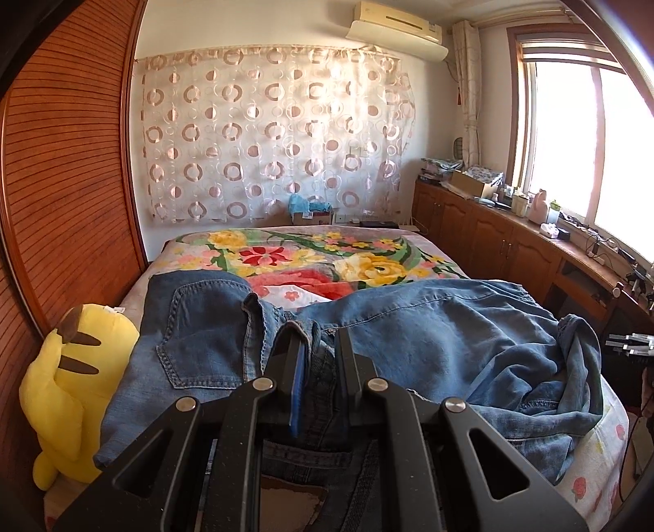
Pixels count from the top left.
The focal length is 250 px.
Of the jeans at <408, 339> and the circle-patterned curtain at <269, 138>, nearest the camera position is the jeans.
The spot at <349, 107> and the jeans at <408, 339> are 1.885 metres apart.
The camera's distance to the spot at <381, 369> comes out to 0.249 metres.
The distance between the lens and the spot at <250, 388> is 0.070 metres.
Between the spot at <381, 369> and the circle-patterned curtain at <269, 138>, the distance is 1.806 metres.
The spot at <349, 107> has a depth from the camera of 1.597 metres.
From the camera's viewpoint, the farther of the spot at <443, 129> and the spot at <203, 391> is the spot at <443, 129>.
